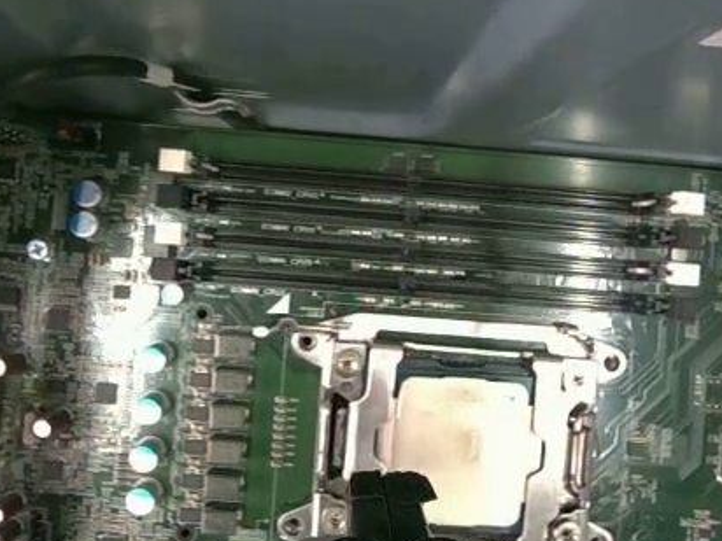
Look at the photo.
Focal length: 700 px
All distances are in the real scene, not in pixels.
Input: Please estimate how far the point at 603,293 lies from the point at 570,419.
Output: 4.0 cm
Input: Please report the distance between the lens and the point at 570,419.
Output: 21.3 cm
Input: Say the depth of the point at 577,513.
Output: 21.4 cm
Input: the point at 349,212 further than 10 cm from cam
Output: yes
Input: Estimate the real-world distance between the point at 652,100 and the point at 430,172.
Output: 7.5 cm
Input: Estimate depth: the point at 652,100.
Output: 15.1 cm
